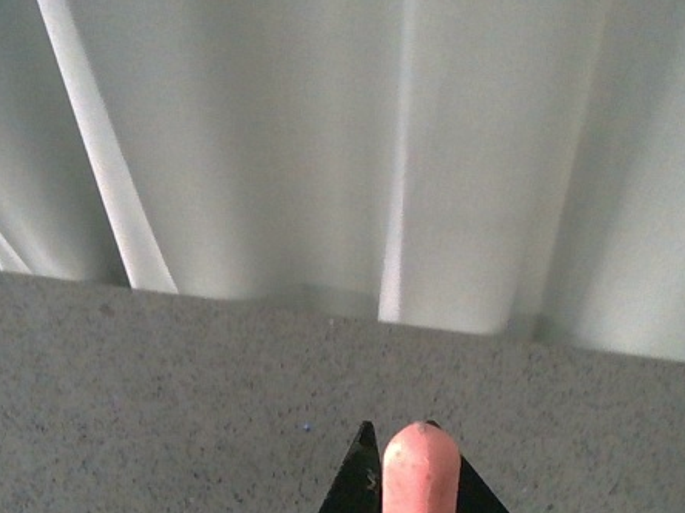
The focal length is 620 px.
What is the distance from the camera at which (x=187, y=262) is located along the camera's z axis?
1.486 ft

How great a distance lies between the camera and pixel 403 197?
1.208 ft

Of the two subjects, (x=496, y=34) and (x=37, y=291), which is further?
(x=37, y=291)

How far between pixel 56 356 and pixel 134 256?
9.2cm

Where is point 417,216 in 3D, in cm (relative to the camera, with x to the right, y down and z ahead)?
(4.5, -2.4, 37.5)

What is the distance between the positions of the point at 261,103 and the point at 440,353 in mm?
204

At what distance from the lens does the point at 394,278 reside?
0.424 meters

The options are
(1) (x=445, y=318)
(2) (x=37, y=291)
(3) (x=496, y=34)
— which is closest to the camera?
(3) (x=496, y=34)

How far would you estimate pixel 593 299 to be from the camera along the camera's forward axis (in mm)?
412

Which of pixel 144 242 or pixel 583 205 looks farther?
pixel 144 242

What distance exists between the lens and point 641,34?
305 mm

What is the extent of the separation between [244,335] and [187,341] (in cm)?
4.2

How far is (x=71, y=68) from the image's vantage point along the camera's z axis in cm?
34.0

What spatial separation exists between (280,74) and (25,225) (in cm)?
24.3

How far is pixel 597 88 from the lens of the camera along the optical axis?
0.324 meters

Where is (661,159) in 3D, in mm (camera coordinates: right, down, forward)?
(170, -52, 334)

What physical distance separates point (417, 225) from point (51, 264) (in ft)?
0.998

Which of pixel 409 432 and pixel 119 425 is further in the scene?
pixel 119 425

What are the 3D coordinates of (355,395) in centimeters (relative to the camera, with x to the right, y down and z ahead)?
(0.9, 9.2, 40.0)

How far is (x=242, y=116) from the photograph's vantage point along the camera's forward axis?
1.236 feet

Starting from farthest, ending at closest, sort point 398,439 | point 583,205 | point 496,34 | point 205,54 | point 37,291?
point 37,291 → point 583,205 → point 205,54 → point 496,34 → point 398,439

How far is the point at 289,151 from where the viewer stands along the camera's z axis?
39.9cm

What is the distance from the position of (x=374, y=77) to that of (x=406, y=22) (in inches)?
2.24
